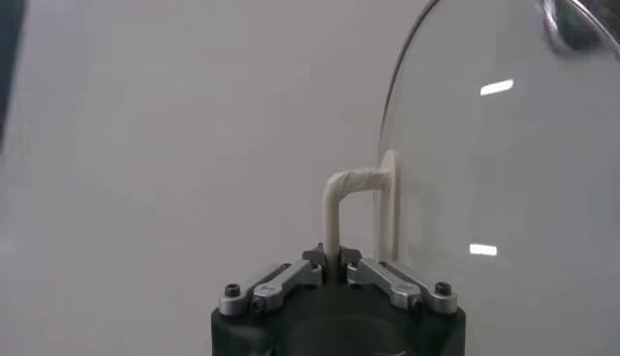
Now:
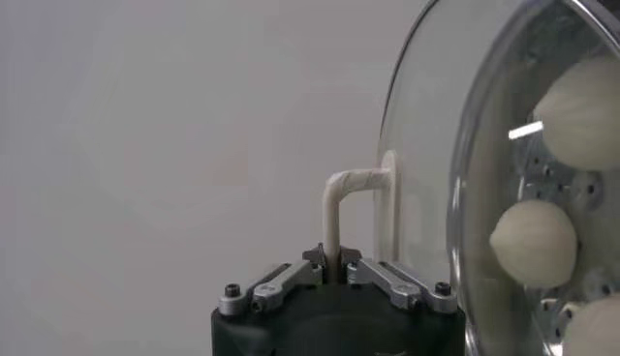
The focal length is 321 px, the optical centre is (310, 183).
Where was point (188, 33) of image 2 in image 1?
out of view
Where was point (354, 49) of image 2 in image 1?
out of view
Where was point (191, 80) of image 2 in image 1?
out of view
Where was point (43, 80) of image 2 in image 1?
out of view
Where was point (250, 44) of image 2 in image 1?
out of view
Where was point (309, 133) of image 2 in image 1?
out of view
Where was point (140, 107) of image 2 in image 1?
out of view
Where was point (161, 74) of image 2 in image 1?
out of view
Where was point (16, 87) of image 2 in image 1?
out of view
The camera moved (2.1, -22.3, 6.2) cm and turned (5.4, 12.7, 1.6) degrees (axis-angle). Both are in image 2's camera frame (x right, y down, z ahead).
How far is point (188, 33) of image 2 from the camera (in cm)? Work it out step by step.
Match in image 1: out of view, so can't triangulate
Estimated depth: about 62.1 cm
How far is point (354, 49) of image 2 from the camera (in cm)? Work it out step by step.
Match in image 1: out of view, so can't triangulate
Estimated depth: about 63.2 cm
